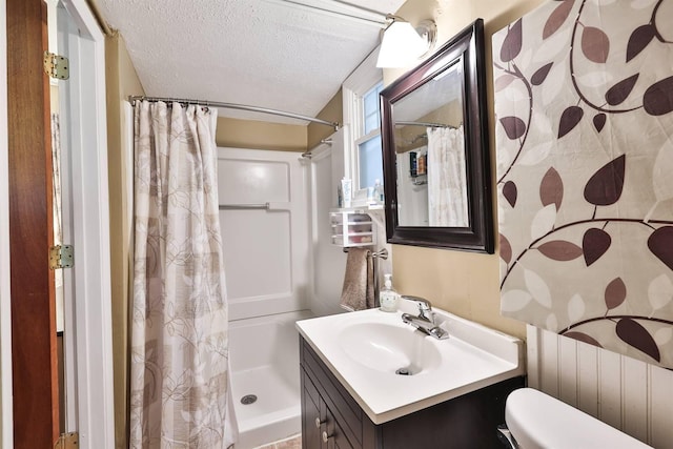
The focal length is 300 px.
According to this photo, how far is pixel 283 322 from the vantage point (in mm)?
2574

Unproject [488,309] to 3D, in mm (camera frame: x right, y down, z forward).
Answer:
(496, 278, 969)

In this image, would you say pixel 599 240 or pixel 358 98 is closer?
pixel 599 240

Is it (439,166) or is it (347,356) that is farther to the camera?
(439,166)

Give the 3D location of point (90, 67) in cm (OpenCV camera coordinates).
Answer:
(-100, -64, 121)

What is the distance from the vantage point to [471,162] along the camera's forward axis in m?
0.97

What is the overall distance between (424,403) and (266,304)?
81.6 inches

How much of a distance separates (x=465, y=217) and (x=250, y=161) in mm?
2031

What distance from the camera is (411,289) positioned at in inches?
52.1

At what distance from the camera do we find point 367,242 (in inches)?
64.1

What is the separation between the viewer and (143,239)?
4.89 feet

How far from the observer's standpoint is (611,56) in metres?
0.58

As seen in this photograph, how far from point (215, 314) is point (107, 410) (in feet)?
1.86

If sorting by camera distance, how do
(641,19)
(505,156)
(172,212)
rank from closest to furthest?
(641,19)
(505,156)
(172,212)

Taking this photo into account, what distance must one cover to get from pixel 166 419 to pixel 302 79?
202 centimetres

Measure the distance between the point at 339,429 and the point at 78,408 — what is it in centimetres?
110

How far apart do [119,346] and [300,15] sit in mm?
1707

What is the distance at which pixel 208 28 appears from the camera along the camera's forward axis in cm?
137

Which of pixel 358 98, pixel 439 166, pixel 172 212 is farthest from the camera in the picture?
pixel 358 98

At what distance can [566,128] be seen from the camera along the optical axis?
66 centimetres

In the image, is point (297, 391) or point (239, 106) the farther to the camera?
point (297, 391)

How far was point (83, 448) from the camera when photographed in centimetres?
121

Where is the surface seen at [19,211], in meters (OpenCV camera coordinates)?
(-0.94, -0.04, 0.88)
